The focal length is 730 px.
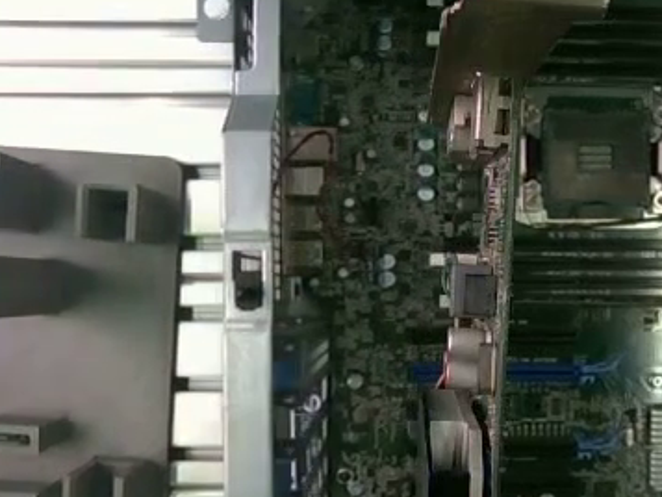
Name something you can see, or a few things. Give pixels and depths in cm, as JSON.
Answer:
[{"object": "gpu", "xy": [460, 471], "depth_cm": 13.4}]

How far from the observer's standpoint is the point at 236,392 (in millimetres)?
247

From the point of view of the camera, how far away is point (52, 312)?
41.7cm

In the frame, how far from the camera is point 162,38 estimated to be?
43.2 centimetres

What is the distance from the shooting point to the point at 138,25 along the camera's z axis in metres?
0.434

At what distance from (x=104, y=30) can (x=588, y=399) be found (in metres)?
0.338

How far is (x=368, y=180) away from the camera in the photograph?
396 mm

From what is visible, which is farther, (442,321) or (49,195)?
(49,195)

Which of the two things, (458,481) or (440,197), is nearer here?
(458,481)

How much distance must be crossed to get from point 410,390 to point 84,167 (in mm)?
218

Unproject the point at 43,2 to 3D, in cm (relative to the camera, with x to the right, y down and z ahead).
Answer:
(-15.8, -13.6, 44.1)

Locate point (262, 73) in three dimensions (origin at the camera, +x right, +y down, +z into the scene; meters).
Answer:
(-0.023, -0.061, 0.267)

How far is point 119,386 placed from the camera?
41.9cm

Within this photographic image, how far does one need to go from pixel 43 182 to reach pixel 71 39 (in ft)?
0.269

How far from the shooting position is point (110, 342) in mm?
421

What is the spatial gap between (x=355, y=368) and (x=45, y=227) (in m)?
0.189

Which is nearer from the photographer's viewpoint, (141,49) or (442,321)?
(442,321)

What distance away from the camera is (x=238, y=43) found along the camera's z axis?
27.0 cm
